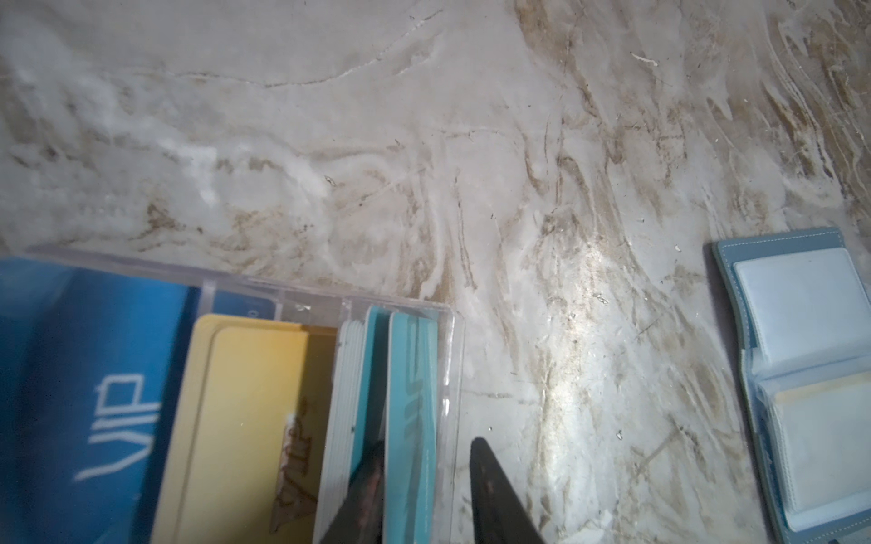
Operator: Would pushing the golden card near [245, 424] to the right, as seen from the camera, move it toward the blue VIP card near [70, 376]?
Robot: No.
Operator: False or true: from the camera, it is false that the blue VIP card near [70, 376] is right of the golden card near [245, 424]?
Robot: True.
